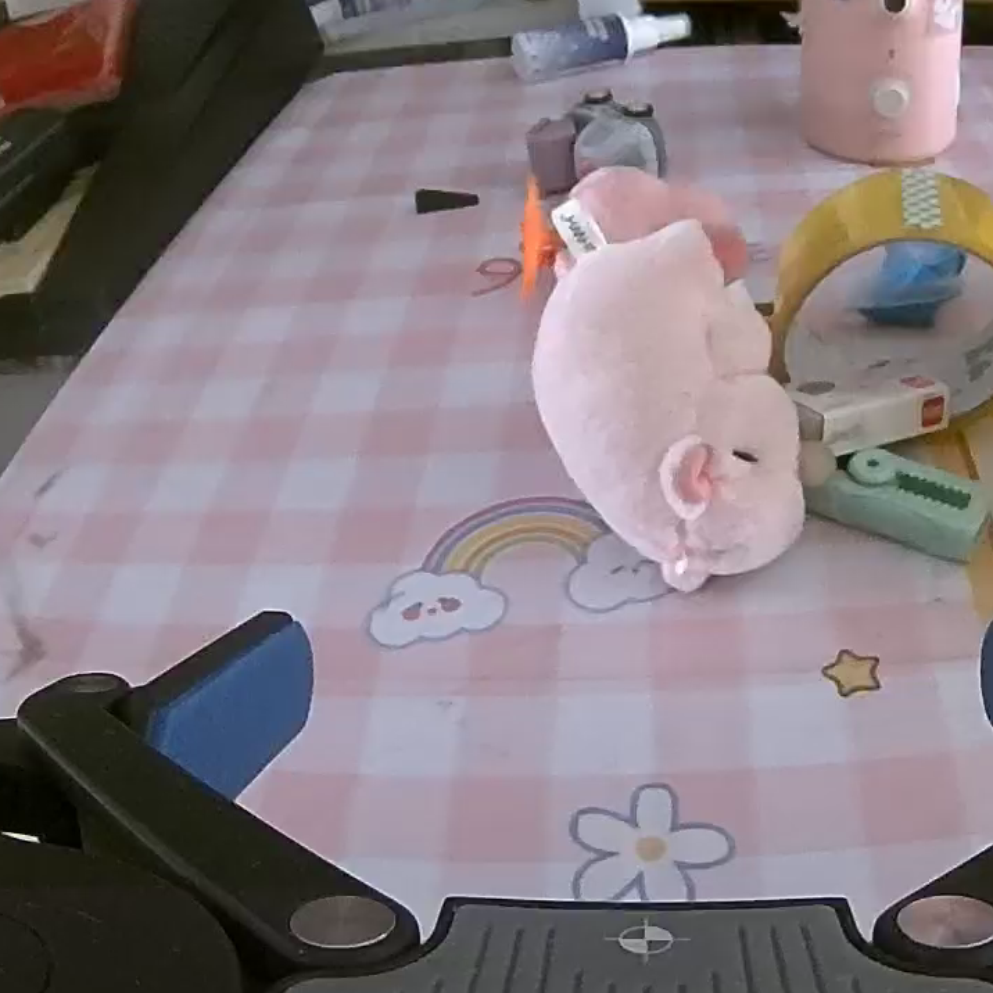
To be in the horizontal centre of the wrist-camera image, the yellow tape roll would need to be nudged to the left.
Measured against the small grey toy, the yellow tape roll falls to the right in the image.
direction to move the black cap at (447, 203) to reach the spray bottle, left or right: right
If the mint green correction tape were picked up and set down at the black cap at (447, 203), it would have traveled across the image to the left.
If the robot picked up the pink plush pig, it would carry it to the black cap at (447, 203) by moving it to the left in the frame.
